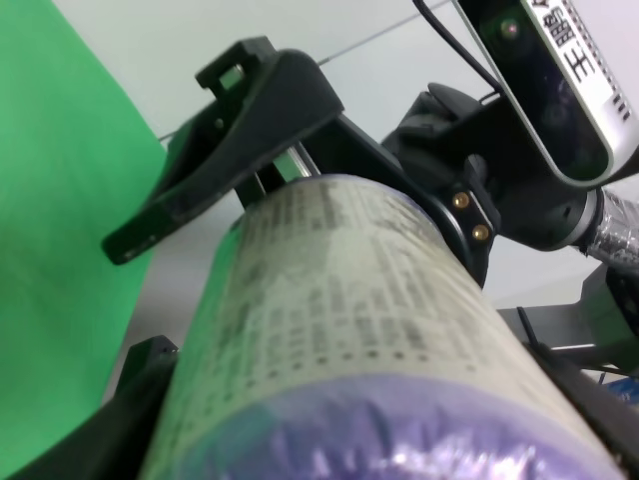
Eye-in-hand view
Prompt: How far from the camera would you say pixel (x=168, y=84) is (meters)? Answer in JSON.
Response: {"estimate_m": 0.664}

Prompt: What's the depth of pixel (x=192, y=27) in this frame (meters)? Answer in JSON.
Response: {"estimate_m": 0.635}

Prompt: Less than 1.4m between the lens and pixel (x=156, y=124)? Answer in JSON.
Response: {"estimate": true}

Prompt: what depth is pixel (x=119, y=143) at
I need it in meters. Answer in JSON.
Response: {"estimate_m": 0.585}

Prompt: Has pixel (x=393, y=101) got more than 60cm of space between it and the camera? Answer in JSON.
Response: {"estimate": true}

